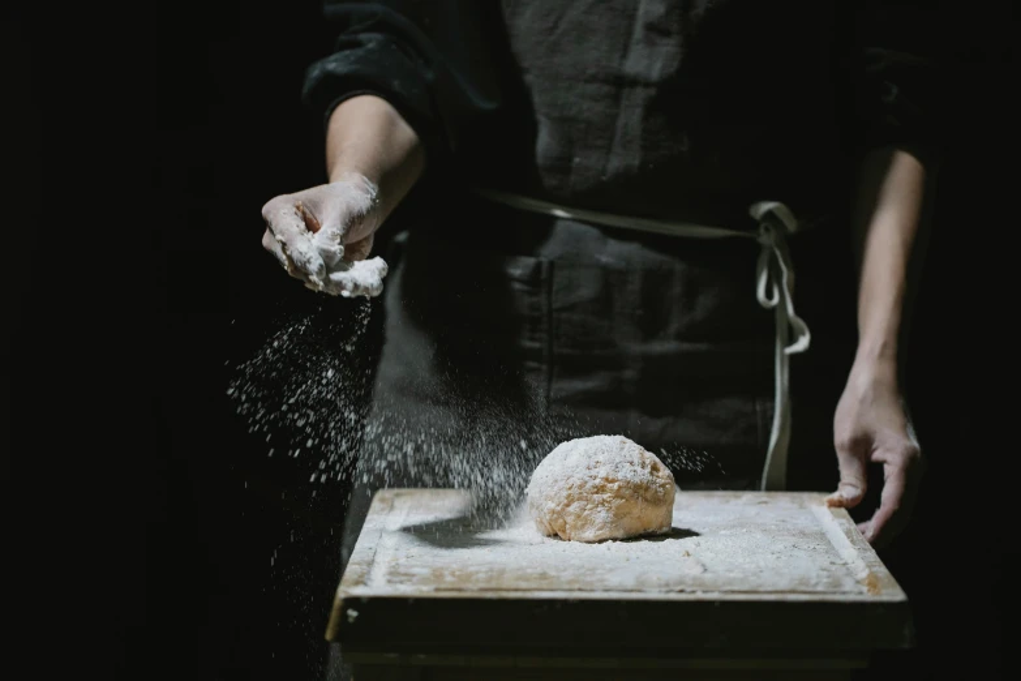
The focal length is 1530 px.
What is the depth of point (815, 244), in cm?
171.7
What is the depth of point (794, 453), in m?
1.676
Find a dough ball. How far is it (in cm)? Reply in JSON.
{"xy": [601, 491], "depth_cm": 139.4}
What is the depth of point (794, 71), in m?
1.649
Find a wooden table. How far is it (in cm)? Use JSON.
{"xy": [617, 595], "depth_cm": 120.7}
